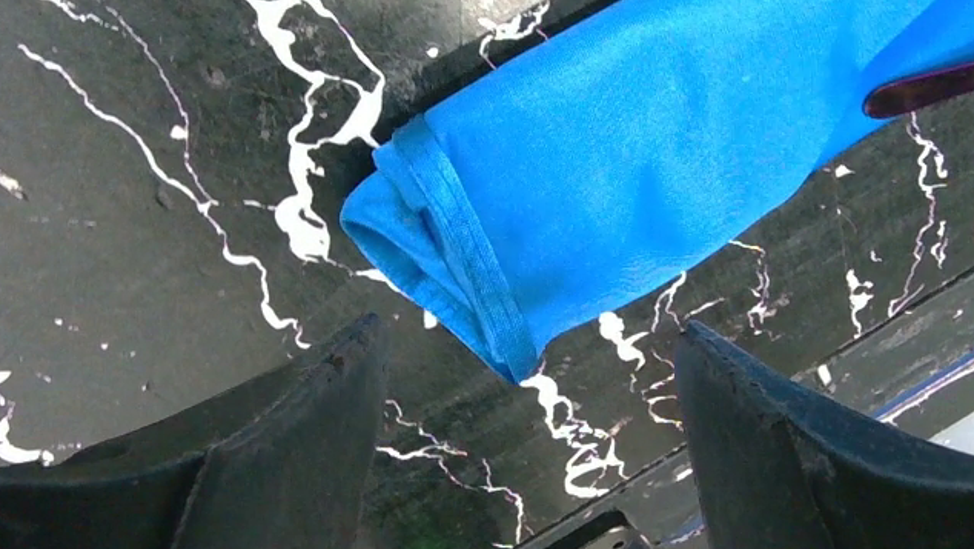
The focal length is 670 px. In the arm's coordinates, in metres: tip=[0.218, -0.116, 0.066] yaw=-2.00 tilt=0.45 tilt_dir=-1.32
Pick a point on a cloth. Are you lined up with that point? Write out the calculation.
Cloth: at (581, 174)
Where the gripper would land: (499, 274)
Gap right in the picture ≈ 0.025 m
Gap up in the picture ≈ 0.019 m
Picture right, in the arm's axes = (cos(yaw), sin(yaw)) = (cos(-2.00), sin(-2.00)) = (-0.416, -0.909)
Picture up, in the arm's axes = (-sin(yaw), cos(yaw)) = (0.909, -0.416)
Move = gap right * picture right + gap up * picture up = 0.025 * (-0.416, -0.909) + 0.019 * (0.909, -0.416) = (0.007, -0.031) m
Goal = tip + move = (0.218, -0.116) + (0.007, -0.031) = (0.225, -0.147) m
Length of the move = sqrt(0.007^2 + (-0.031)^2) = 0.032 m
Lined up (within 0.02 m)? 0.032 >= 0.02, so no
